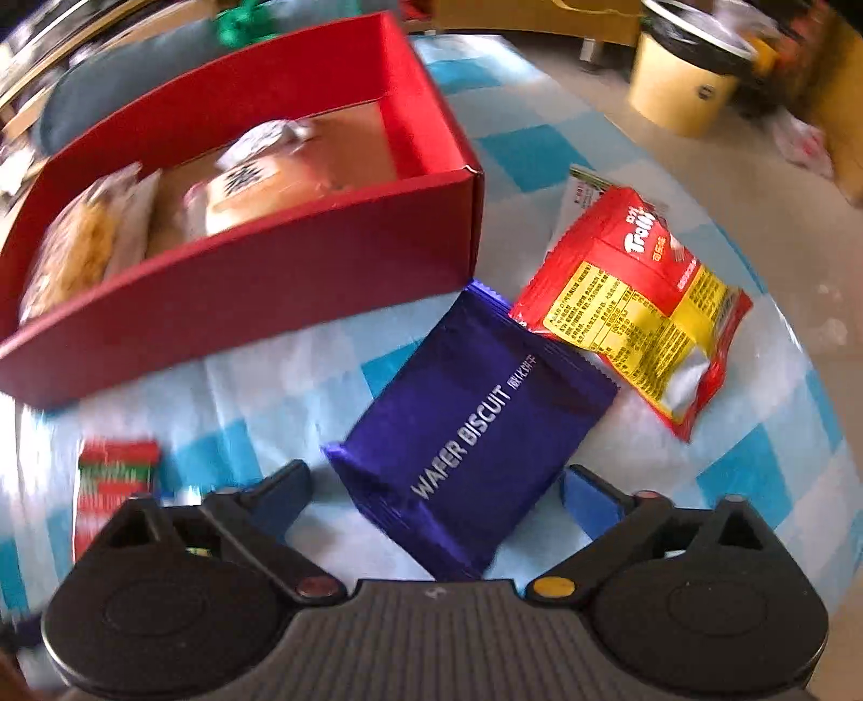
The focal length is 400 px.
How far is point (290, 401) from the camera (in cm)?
16.0
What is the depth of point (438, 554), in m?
0.129
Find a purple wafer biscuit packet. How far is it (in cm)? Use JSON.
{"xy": [475, 421], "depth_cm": 14.4}
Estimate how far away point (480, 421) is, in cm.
14.4
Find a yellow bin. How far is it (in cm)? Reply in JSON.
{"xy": [685, 92], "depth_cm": 53.2}
